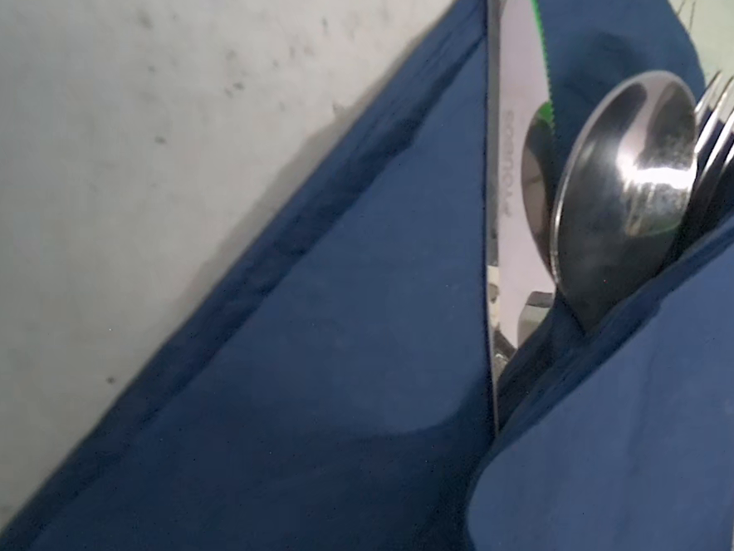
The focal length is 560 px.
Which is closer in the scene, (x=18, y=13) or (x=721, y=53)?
(x=18, y=13)

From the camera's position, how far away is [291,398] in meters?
0.090

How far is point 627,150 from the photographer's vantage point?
0.097 metres

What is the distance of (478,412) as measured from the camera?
0.331ft

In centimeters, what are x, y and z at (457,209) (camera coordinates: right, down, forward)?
(1.6, -1.1, 9.8)

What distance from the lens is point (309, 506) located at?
91mm

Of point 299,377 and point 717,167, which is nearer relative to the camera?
point 299,377

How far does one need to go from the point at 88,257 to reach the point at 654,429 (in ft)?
0.321

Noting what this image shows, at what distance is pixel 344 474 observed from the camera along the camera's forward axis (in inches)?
3.63

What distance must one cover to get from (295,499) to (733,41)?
137 mm

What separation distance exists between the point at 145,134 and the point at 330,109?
25 millimetres

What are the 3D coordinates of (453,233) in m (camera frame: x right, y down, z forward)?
(0.016, -0.006, 0.097)

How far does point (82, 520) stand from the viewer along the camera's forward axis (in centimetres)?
8.3

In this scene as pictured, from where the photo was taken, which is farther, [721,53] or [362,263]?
[721,53]

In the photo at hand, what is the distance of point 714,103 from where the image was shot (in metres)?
0.123

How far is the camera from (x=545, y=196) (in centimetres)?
10.5

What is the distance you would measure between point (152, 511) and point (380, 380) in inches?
1.41

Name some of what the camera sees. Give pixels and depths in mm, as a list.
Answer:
- knife (515, 100): 101 mm
- napkin (324, 529): 92 mm
